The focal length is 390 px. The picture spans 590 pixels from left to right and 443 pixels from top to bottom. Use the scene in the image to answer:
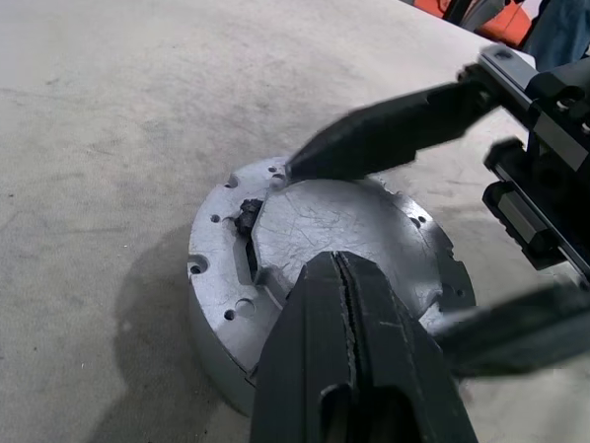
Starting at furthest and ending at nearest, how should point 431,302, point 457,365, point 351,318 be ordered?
1. point 431,302
2. point 457,365
3. point 351,318

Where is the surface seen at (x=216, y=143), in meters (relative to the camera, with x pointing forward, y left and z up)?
(0.185, 0.037, 0.037)

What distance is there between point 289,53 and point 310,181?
0.555 feet

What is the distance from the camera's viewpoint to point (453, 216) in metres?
0.199

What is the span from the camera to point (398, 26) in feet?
1.227

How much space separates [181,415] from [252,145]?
0.418ft

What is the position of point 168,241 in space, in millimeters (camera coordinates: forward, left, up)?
(140, 46, -7)

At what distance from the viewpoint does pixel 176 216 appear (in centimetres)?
14.9

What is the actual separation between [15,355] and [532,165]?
165 mm

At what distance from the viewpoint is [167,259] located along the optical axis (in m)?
0.134

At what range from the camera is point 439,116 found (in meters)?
0.143

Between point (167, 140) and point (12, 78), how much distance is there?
7.6 centimetres

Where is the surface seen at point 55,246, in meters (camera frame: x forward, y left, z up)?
(0.127, 0.079, -0.008)

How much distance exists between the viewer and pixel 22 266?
0.390 feet

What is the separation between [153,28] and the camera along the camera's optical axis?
0.797ft

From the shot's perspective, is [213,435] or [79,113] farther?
[79,113]

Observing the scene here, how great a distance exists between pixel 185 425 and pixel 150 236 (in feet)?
0.217

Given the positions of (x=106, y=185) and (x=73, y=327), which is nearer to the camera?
(x=73, y=327)

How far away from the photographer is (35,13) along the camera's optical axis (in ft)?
0.713

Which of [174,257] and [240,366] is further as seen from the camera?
[174,257]

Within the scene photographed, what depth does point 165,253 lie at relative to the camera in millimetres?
136

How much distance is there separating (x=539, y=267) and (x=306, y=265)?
84 millimetres

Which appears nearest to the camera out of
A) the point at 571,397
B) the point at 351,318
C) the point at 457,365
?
the point at 351,318
